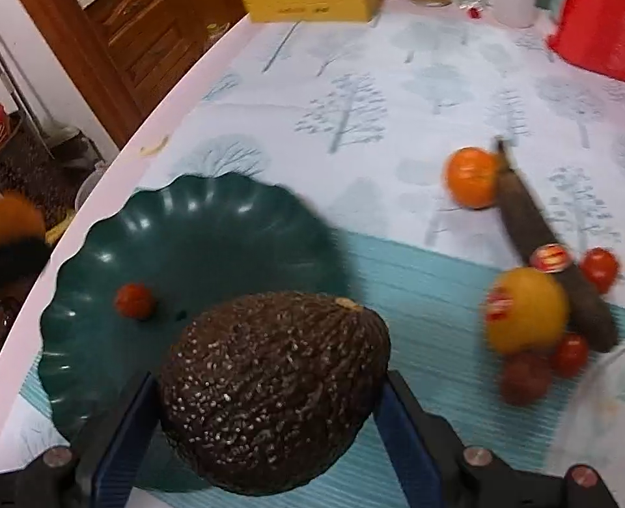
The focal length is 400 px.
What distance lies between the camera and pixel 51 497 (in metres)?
0.054

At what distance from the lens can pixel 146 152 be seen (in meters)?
0.390

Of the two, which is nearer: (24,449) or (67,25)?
(24,449)

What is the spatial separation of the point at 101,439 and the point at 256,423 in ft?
0.128

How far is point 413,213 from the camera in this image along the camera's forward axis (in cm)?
29.8

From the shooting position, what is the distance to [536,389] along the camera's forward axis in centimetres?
19.4

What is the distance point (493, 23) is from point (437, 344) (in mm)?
460

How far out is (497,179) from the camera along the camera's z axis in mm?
248

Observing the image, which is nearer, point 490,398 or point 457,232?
point 490,398

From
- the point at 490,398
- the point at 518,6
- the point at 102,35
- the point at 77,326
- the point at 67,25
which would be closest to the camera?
the point at 490,398

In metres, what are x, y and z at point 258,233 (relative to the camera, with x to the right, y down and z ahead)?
(-0.040, -0.015, 0.293)

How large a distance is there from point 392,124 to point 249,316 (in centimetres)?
29.5

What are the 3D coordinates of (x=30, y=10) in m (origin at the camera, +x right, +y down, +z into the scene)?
(-0.738, -0.686, 0.729)

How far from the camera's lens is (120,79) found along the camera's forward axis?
1.062 metres

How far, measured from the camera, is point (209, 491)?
21.0 cm

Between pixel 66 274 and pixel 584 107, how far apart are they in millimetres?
537

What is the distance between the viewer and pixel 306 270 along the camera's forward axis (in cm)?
26.7

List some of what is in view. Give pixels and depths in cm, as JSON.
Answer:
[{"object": "avocado", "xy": [275, 394], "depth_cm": 9.6}, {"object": "dark banana", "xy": [551, 260], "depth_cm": 22.7}, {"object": "cherry tomato", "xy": [133, 300], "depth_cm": 25.9}]
